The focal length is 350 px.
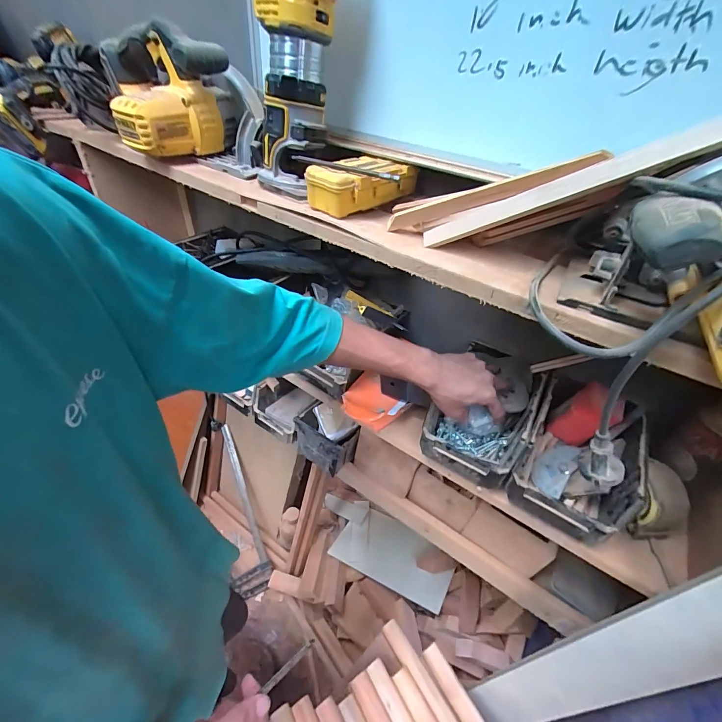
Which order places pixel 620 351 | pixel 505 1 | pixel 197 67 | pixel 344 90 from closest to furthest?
pixel 620 351
pixel 505 1
pixel 197 67
pixel 344 90

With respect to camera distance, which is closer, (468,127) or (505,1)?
(505,1)

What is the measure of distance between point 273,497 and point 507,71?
1.326m

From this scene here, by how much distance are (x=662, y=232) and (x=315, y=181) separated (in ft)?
1.124

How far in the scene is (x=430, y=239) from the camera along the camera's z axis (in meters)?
0.399

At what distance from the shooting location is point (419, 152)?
486 mm

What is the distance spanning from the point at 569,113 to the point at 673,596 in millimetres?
560

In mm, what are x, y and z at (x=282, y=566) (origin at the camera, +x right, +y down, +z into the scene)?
(-281, 735, 1239)

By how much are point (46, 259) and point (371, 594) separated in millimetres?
1224

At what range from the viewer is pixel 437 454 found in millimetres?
503

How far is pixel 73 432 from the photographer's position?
0.233 meters

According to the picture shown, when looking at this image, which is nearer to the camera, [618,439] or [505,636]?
[618,439]

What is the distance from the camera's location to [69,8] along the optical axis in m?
0.756

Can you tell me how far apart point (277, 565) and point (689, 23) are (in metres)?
1.508

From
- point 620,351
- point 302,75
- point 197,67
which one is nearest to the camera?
point 620,351

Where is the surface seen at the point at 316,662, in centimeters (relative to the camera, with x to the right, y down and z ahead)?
(-13.5, 90.5, 104.0)

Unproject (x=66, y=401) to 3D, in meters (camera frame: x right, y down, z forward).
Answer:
(-0.194, 0.027, 0.228)

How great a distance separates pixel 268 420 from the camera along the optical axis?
2.623 feet

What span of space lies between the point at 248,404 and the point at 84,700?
0.598 meters

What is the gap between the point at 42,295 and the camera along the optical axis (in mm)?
201

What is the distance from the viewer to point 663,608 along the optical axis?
38.5 cm

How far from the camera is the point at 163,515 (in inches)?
13.55

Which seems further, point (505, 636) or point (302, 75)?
point (505, 636)
